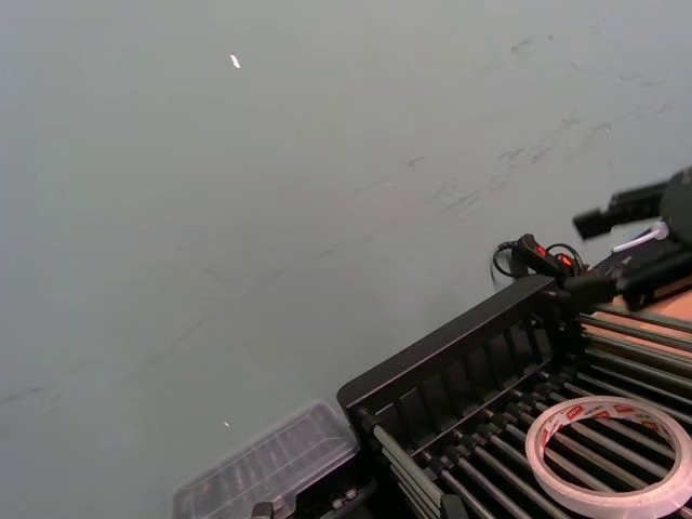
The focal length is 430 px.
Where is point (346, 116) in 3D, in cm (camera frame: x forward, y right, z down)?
(43.9, -0.3, -14.7)

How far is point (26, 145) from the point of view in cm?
35.9

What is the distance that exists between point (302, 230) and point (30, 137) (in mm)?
249

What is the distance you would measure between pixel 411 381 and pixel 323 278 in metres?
0.144

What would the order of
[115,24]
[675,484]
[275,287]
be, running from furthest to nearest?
1. [275,287]
2. [115,24]
3. [675,484]

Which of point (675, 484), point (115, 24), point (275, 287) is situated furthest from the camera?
point (275, 287)

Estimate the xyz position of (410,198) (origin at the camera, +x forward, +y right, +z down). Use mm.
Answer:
(483, 68, -69)

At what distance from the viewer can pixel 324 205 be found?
17.81 inches

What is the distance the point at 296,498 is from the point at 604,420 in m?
0.275

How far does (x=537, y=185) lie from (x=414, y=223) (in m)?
0.178

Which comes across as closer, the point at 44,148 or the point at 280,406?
the point at 44,148

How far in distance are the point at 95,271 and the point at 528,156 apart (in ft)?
1.617

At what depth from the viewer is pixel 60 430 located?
0.414 metres

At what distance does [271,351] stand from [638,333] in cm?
34.7

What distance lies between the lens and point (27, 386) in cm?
39.8

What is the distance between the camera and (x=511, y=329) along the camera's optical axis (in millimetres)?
429

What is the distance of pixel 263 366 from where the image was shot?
1.526 feet

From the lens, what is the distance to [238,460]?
45.6 centimetres

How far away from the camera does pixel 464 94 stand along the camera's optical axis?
18.82 inches

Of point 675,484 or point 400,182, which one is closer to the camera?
point 675,484

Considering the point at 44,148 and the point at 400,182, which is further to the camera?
the point at 400,182

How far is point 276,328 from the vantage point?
18.15 inches

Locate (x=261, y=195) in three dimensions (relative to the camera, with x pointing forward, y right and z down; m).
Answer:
(0.429, -0.088, -0.064)
